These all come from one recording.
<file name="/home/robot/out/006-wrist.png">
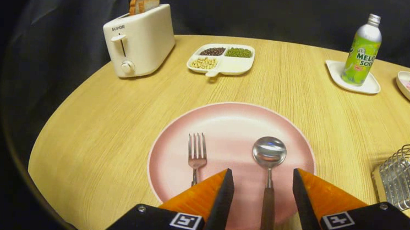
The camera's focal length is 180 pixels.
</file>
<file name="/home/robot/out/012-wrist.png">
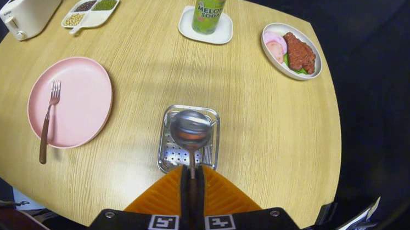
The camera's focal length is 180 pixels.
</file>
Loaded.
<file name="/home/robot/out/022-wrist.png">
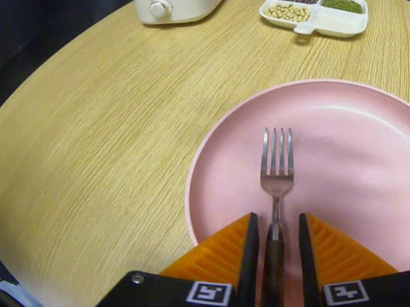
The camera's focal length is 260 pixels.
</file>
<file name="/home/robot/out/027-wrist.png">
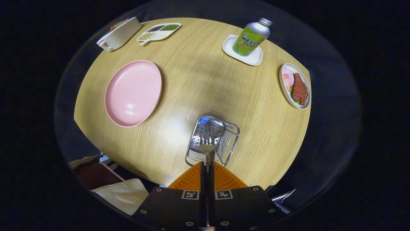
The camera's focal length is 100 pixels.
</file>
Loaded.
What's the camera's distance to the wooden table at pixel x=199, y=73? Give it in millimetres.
251 millimeters.
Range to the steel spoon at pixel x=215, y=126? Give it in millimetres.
243 millimeters.
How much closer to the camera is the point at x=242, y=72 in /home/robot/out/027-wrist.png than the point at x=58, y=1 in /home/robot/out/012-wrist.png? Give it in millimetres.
59 millimeters.
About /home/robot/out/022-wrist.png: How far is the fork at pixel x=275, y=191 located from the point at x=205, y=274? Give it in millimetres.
95 millimeters.
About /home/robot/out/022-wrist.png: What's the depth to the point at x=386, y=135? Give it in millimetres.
171 millimeters.
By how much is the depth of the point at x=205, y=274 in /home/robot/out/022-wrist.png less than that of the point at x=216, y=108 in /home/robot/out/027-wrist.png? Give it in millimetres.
165 millimeters.
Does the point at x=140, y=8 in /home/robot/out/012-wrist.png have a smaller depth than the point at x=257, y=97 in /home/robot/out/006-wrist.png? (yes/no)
No.
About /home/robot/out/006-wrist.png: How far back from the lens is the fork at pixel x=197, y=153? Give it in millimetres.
233 millimeters.
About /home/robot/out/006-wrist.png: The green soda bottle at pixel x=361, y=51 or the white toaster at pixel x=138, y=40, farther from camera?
The white toaster.
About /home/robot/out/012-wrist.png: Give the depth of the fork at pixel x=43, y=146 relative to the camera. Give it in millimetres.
208 millimeters.
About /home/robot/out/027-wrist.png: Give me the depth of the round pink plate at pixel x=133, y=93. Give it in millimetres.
231 millimeters.
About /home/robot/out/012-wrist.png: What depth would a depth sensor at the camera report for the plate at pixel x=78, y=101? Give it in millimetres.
284 millimeters.
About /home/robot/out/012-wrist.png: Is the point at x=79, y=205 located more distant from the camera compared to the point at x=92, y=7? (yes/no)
No.
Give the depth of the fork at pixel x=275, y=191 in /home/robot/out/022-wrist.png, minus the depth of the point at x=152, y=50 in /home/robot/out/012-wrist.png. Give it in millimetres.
-180 millimeters.
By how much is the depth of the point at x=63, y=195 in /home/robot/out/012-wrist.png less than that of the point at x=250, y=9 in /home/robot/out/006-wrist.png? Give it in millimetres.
302 millimeters.
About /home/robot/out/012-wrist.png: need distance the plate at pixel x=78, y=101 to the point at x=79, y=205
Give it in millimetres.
237 millimeters.
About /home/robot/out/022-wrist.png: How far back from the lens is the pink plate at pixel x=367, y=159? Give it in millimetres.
168 millimeters.
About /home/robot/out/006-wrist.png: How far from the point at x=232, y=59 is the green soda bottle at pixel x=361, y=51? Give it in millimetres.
293 millimeters.
